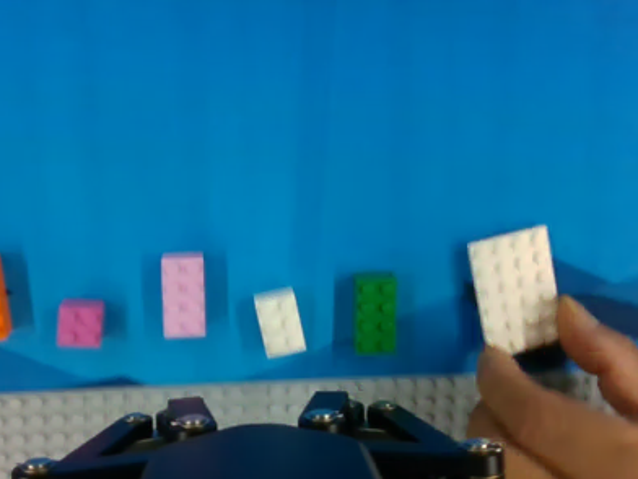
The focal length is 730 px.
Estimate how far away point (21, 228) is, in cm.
28.5
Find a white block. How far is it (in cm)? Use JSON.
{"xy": [510, 258], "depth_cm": 29.1}
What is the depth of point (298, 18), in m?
0.28
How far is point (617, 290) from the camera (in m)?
0.31
